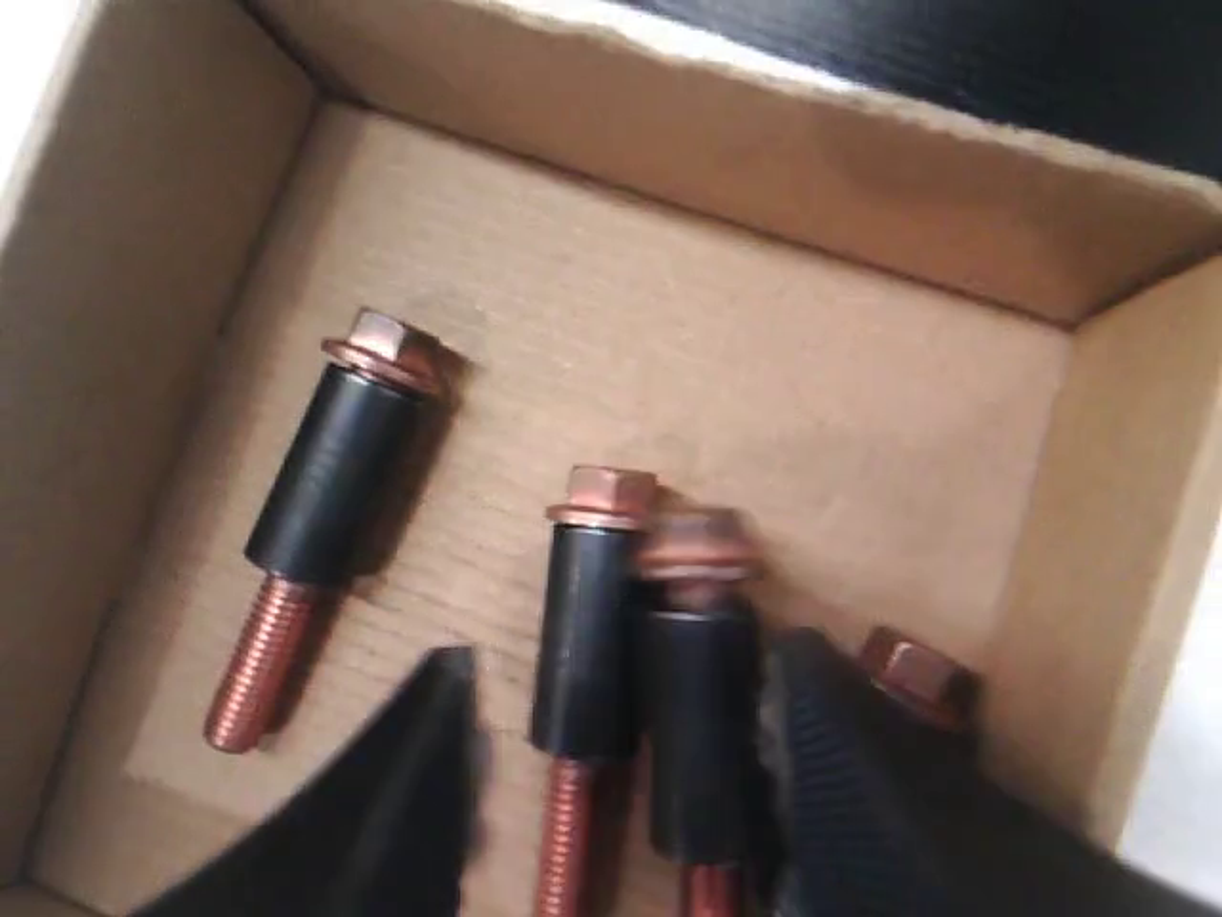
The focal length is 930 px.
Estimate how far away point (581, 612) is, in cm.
12.5
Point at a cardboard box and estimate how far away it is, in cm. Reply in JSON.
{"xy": [892, 325], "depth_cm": 14.1}
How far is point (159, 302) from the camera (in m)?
0.13
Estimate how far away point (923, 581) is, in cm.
13.7
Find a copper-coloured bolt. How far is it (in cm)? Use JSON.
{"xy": [919, 677], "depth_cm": 12.8}
